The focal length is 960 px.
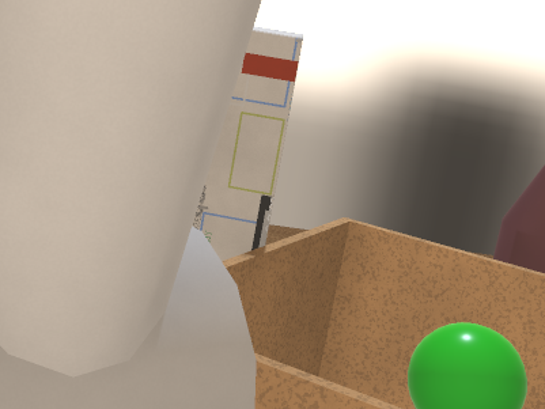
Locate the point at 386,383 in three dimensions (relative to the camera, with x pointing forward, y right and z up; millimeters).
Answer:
(707, 82, -130)

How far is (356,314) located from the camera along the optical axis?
0.711m

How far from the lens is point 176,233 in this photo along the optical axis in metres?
0.259

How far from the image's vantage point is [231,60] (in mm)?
244

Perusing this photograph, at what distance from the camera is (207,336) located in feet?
0.943

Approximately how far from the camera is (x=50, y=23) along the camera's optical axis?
21.3cm

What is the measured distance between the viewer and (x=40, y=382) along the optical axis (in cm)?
24.7

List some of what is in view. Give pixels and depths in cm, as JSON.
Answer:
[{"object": "ball", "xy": [468, 379], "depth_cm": 53.9}]

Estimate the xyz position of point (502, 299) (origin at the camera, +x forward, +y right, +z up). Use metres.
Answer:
(0.663, 0.153, -0.064)

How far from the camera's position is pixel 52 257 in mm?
236

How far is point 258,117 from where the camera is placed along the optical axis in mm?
613
